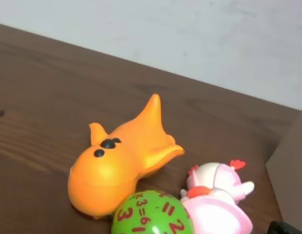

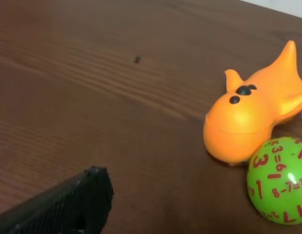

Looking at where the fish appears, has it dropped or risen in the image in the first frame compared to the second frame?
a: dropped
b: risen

a

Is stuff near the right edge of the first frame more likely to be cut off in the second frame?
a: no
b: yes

b

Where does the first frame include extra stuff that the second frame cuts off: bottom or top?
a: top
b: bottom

a

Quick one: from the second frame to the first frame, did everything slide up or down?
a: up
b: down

b

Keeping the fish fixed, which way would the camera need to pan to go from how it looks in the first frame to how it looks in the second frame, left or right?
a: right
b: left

b

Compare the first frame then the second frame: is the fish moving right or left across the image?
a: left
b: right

b

